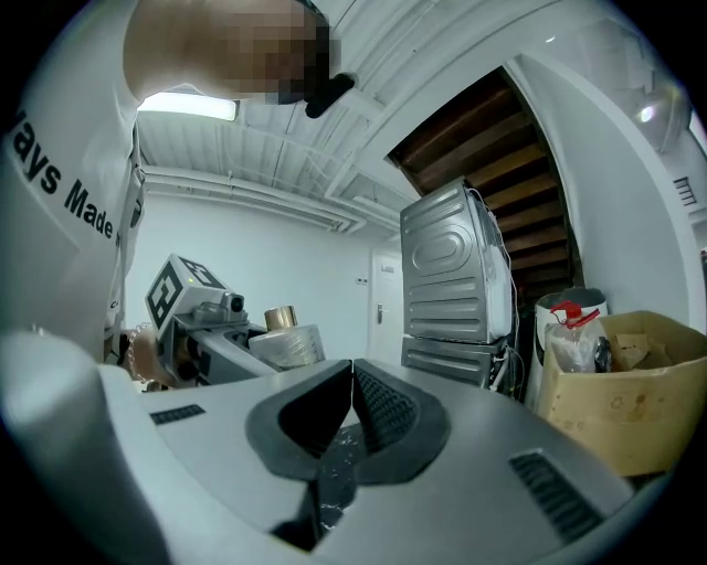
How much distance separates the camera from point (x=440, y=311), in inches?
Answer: 30.4
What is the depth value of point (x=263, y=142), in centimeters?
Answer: 129.3
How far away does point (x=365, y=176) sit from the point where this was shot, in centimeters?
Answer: 169.6
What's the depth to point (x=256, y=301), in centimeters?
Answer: 176.3
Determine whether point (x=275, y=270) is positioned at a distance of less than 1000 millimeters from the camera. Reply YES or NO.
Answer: NO
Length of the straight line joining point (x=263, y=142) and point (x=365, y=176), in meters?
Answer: 1.142
